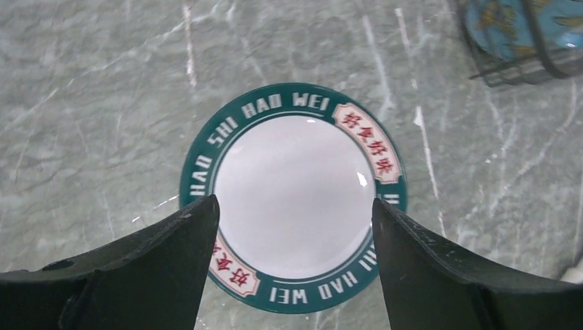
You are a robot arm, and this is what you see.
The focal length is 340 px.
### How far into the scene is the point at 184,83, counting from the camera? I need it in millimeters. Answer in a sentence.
The point at 184,83 is at a depth of 332 millimeters.

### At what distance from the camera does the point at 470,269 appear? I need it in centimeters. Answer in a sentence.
The point at 470,269 appears at a camera distance of 7 centimeters.

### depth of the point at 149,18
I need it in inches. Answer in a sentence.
From where the picture was taken, the point at 149,18 is about 13 inches away.

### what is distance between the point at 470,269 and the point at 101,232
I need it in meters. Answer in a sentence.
From the point at 470,269 to the point at 101,232 it is 0.32 meters.

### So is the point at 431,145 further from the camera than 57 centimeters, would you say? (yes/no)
no

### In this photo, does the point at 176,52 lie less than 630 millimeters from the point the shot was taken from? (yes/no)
yes

